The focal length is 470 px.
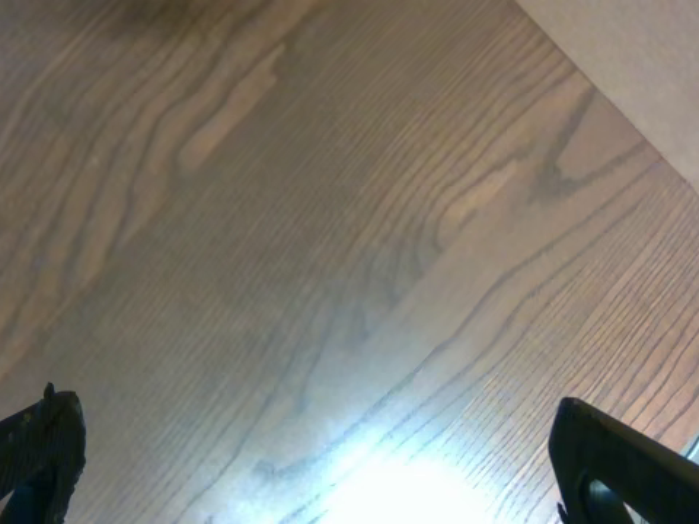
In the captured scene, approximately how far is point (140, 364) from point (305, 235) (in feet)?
0.50

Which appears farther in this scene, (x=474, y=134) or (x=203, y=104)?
(x=474, y=134)

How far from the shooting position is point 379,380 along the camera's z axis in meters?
0.37

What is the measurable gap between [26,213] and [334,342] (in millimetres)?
239

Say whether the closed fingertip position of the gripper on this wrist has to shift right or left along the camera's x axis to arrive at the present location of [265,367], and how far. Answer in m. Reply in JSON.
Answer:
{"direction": "left", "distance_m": 0.056}

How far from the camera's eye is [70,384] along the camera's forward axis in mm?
322

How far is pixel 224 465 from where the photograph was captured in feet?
1.13

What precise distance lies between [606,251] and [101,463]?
425 millimetres

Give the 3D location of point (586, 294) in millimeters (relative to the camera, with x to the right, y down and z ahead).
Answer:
(192, 27, 399)

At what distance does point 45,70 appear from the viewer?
31.5 centimetres

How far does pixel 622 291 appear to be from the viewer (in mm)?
405

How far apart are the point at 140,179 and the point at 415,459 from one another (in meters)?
0.30

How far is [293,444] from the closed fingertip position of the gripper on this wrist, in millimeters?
281

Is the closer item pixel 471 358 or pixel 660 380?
pixel 471 358

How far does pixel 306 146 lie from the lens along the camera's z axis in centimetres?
35.2

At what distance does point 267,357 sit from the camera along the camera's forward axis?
1.144ft

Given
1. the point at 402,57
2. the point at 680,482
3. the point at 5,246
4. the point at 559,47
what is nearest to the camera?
the point at 680,482

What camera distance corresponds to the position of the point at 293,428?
0.35 meters

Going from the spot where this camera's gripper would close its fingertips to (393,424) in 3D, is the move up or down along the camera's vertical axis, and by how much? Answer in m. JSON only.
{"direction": "down", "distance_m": 0.091}

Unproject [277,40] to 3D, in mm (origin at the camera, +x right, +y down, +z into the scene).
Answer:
(-54, -165, 347)

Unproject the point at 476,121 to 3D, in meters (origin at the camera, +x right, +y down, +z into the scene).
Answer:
(0.099, -0.111, 0.378)

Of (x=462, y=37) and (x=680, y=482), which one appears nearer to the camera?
(x=680, y=482)

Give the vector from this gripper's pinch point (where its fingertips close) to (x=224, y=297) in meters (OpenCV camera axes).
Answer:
(-0.085, -0.008, 0.247)

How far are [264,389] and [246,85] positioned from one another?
22.6 cm

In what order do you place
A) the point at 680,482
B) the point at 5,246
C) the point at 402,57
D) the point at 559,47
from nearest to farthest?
the point at 680,482 → the point at 5,246 → the point at 402,57 → the point at 559,47

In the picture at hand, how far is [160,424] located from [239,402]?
59mm

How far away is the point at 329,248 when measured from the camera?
0.36 m
